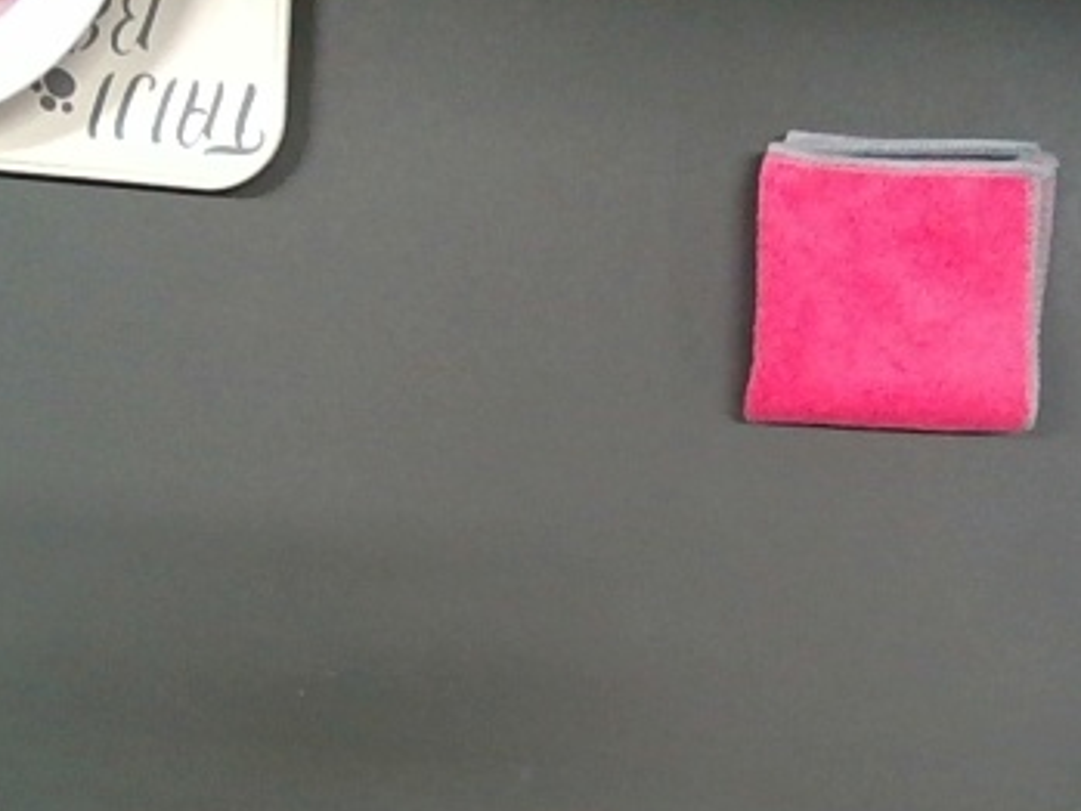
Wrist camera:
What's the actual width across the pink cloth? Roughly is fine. Roughly 119 mm.
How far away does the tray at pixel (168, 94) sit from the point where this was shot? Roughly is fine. It's about 521 mm away.
